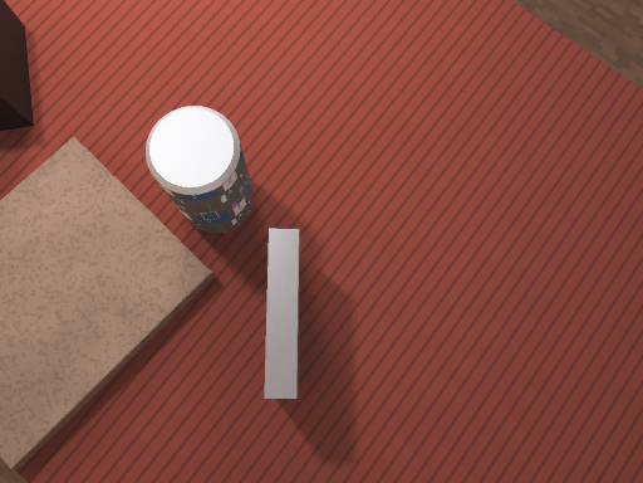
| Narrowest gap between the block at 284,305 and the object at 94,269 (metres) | 0.051 m |
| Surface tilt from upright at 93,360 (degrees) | 90 degrees |
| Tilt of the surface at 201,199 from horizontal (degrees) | 89 degrees |
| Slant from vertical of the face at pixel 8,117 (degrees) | 0 degrees |
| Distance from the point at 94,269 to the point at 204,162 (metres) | 0.157 m |
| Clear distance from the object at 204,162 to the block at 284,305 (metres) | 0.038 m |
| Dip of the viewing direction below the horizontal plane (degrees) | 77 degrees |
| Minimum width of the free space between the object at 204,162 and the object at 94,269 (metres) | 0.017 m |
